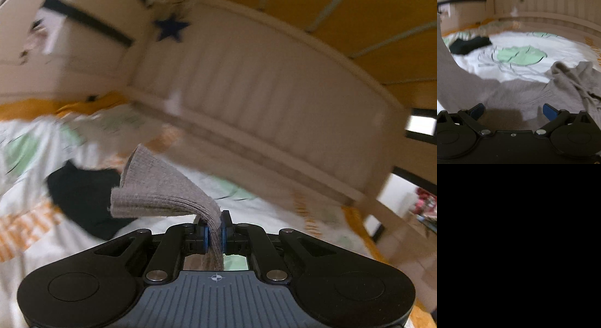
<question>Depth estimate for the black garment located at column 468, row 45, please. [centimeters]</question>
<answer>~42.3 cm</answer>
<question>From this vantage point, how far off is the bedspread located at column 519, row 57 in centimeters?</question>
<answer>~35.1 cm</answer>
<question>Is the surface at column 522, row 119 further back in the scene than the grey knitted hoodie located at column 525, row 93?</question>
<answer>no</answer>
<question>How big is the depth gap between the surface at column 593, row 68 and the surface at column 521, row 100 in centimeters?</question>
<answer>~7.4 cm</answer>
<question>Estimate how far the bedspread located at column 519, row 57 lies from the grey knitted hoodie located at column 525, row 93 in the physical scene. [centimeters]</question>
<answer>~20.3 cm</answer>
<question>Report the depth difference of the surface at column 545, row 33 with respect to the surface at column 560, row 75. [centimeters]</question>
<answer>~50.6 cm</answer>
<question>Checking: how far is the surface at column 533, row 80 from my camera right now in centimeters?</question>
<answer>~21.5 cm</answer>
